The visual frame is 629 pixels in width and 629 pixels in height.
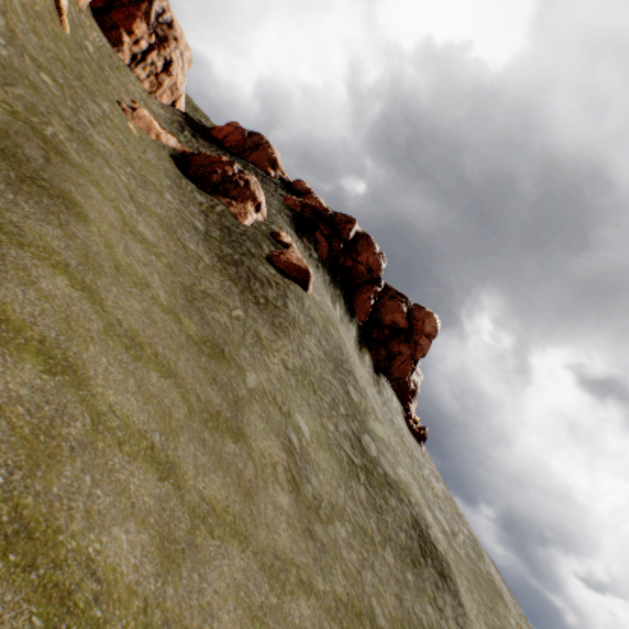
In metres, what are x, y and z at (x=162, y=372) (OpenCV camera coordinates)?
(-3.71, 1.40, 12.37)

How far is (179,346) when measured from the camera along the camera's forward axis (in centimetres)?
1427

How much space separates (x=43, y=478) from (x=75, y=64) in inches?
909

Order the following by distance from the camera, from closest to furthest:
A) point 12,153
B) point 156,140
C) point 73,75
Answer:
point 12,153, point 73,75, point 156,140

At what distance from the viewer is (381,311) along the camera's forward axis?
45.5m

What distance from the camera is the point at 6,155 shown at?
1209 cm

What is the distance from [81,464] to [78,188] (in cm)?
930

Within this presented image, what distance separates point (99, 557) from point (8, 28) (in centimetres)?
1939

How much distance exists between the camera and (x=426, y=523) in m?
23.2

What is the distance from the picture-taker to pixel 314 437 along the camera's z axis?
19806mm

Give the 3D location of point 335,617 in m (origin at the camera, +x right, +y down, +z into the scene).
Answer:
(0.63, 8.33, 13.70)

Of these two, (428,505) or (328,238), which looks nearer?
(428,505)

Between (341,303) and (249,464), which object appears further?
(341,303)

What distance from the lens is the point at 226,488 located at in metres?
12.1

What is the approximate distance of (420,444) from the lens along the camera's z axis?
139 feet

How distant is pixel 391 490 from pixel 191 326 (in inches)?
501

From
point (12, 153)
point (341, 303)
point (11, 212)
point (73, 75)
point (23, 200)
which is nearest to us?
point (11, 212)

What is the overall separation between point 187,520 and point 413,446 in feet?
105

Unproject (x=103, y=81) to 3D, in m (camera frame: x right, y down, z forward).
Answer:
(-11.34, -12.71, 26.69)

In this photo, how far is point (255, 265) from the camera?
25.0 meters

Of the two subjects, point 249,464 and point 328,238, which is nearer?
point 249,464

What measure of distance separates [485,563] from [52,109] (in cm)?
3734

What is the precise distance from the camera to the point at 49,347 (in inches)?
331
